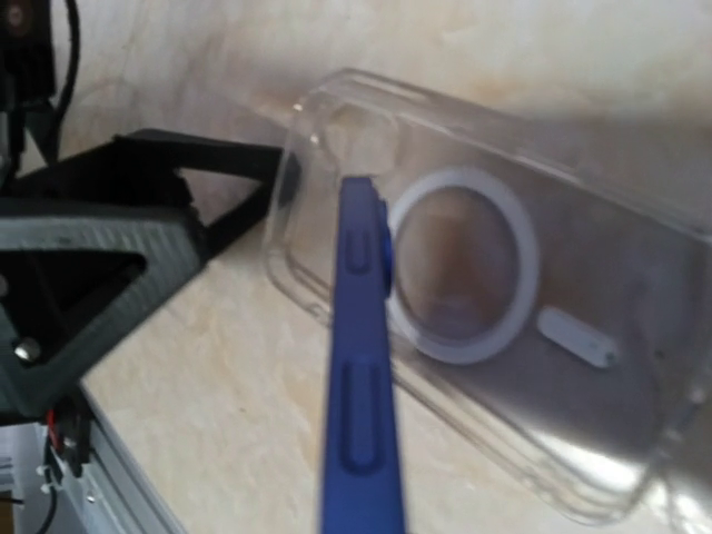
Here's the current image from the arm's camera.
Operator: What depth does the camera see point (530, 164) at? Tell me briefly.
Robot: Roughly 14 centimeters.
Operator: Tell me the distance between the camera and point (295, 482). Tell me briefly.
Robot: Roughly 22 centimeters.
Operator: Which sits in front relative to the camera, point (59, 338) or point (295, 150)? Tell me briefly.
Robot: point (59, 338)
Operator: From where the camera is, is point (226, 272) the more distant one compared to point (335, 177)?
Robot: Yes.
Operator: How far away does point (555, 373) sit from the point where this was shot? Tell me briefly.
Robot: Looks like 14 centimeters.
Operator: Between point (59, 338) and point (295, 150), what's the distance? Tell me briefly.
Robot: Around 11 centimeters, point to point.
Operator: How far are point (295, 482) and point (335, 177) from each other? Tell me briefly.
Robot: About 12 centimeters, straight-line.
